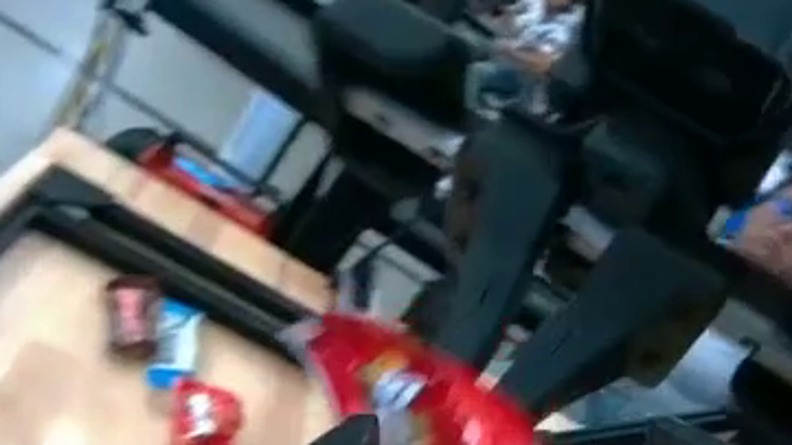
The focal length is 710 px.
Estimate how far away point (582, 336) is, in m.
0.17
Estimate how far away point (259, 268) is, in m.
0.76
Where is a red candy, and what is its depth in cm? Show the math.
Position in the image: (209, 415)
Edges: (174, 411), (235, 435)
Apparent size = sqrt((235 - 174)**2 + (435 - 411)**2) = 66 px
True size ~ 4.9 cm
Distance = focal length * true size / apparent size = 710 * 4.9 / 66 = 52.7 cm
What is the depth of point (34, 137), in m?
2.09
